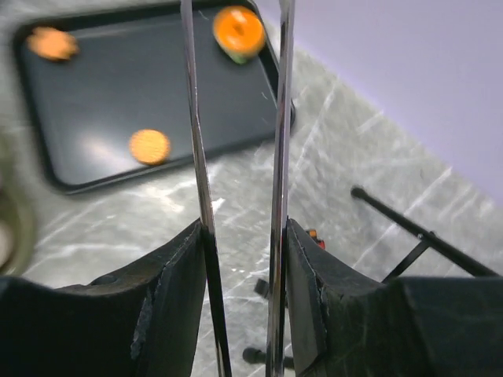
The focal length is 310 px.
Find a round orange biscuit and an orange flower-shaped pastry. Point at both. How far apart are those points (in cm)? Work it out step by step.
Round orange biscuit: pixel (149, 144), depth ≈ 40.9 cm
Orange flower-shaped pastry: pixel (51, 43), depth ≈ 40.3 cm
Offset in the image plane ≈ 18.5 cm
Depth offset = 40.9 − 40.3 = 0.6 cm
Distance = √(offset in the image plane² + depth offset²) = √(18.5² + 0.6²) = 18.5 cm
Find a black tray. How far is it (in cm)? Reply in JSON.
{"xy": [122, 86], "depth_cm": 42.6}
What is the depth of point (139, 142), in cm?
40.7
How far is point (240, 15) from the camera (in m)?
0.445
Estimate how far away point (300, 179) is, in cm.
45.8
